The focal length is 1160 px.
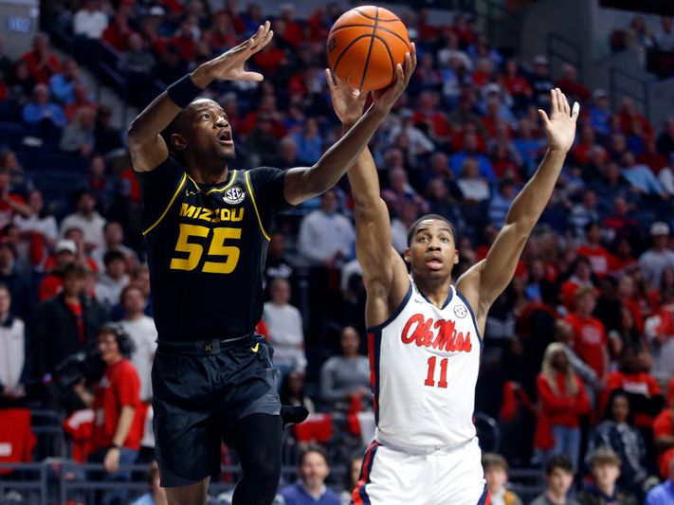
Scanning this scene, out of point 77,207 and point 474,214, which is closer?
point 77,207

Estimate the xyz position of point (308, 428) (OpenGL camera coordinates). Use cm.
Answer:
(-28, -173, -1137)

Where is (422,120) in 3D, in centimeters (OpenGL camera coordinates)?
(134, 207, -1822)

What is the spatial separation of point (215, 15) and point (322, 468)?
10.7 meters

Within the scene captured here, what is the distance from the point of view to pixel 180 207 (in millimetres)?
5614

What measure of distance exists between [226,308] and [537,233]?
417 inches

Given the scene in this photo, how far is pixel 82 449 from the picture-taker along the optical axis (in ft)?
33.7

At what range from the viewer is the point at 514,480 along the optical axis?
1228cm

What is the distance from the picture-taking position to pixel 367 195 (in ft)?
19.8

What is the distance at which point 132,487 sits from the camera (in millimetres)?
9867

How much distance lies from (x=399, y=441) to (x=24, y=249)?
728cm

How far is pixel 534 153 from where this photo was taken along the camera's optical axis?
1872cm

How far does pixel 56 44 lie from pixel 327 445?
9673 millimetres

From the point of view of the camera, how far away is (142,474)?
34.5ft

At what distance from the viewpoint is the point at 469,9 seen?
2565 cm

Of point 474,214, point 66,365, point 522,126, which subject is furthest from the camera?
point 522,126

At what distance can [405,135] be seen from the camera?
670 inches

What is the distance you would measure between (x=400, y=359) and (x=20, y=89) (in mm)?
11148

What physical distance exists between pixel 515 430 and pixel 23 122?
7.63 m

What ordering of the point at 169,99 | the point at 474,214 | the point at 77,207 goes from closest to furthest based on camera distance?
the point at 169,99 < the point at 77,207 < the point at 474,214

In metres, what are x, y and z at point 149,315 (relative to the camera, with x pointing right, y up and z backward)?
(-1.85, -0.63, -11.38)

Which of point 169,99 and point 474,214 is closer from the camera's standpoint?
point 169,99

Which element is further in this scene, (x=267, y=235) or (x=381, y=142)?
(x=381, y=142)
